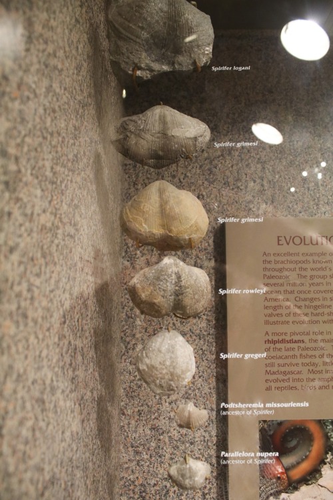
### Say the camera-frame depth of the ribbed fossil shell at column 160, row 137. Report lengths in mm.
Approximately 533 millimetres.

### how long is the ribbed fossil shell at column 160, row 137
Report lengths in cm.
Approximately 7.7 centimetres.

